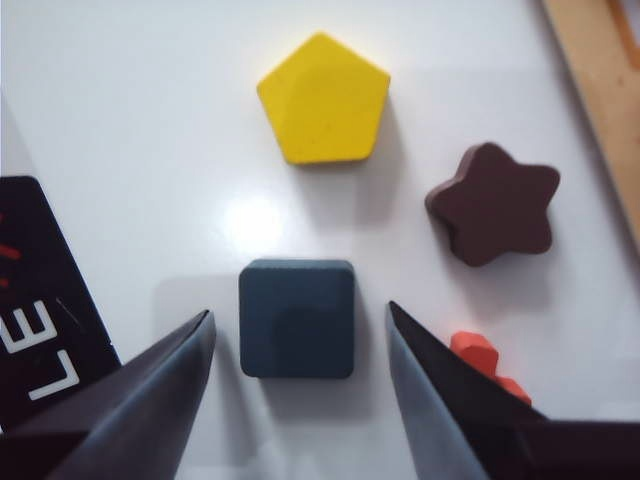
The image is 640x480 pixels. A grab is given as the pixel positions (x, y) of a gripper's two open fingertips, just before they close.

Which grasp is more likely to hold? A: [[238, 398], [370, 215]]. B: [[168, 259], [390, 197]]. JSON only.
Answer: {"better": "A", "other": "slips"}

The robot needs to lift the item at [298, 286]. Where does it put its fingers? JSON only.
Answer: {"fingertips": [[212, 308], [392, 313]]}

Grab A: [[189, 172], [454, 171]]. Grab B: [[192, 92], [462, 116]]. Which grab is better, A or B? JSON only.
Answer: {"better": "B", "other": "blocked"}

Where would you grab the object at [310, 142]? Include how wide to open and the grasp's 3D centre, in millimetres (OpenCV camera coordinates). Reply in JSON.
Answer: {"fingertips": [[248, 164], [412, 38]], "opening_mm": 58, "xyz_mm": [0, -38, 129]}

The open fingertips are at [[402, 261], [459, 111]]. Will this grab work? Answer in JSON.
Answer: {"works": false, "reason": "slips"}

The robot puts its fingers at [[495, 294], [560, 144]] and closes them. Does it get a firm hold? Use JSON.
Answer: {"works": true}

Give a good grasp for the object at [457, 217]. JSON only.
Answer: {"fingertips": [[451, 295], [518, 109]]}

